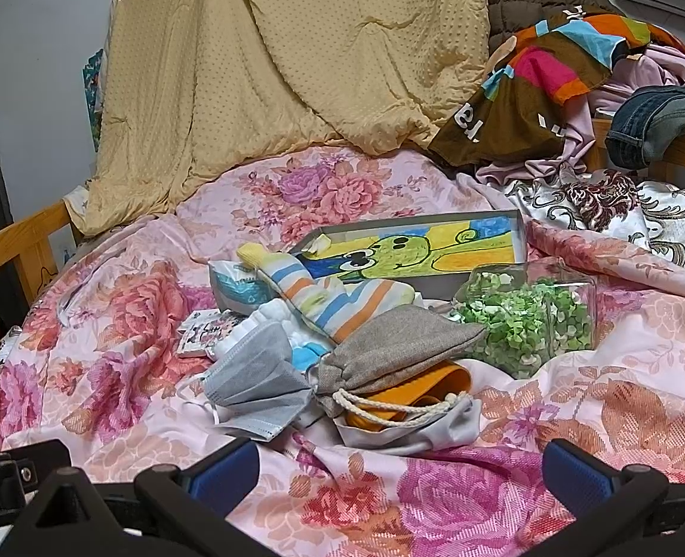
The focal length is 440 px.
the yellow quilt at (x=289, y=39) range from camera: 117.1 centimeters
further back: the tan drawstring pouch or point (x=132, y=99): Point (x=132, y=99)
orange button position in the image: No orange button in this image
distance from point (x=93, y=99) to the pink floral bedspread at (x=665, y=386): 174.8 centimeters
